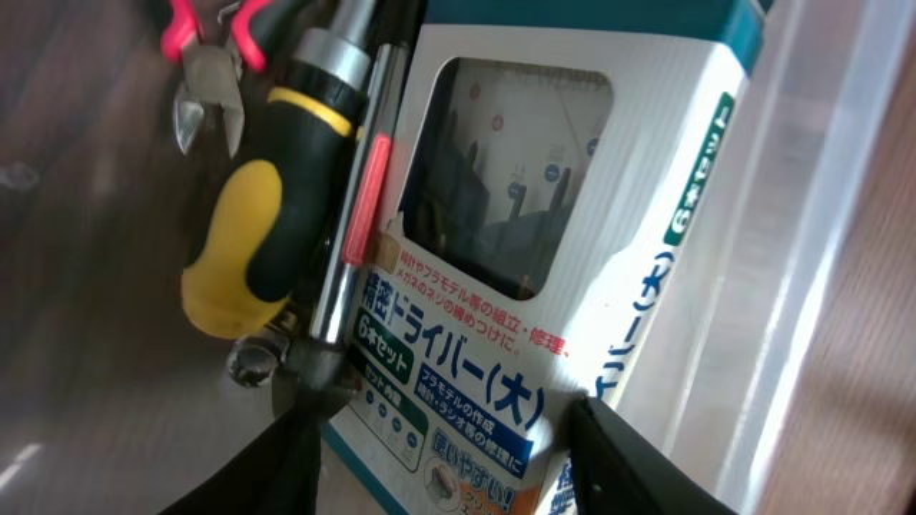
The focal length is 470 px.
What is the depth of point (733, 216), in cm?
18.9
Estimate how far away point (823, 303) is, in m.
0.209
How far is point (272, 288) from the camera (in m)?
0.114
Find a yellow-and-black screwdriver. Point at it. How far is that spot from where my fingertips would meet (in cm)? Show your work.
Where the fingertips would meet: at (456, 422), depth ≈ 9.5 cm
Yellow-and-black screwdriver: at (239, 278), depth ≈ 11.0 cm
Ahead = object depth - fingertip depth = 11.0 - 9.5 = 1.5 cm
Right of the fingertips ≈ -5.2 cm
Down from the fingertips ≈ -2.9 cm
Total distance = sqrt(ahead^2 + right^2 + down^2) = sqrt(1.5^2 + (-5.2)^2 + (-2.9)^2) = 6.1 cm
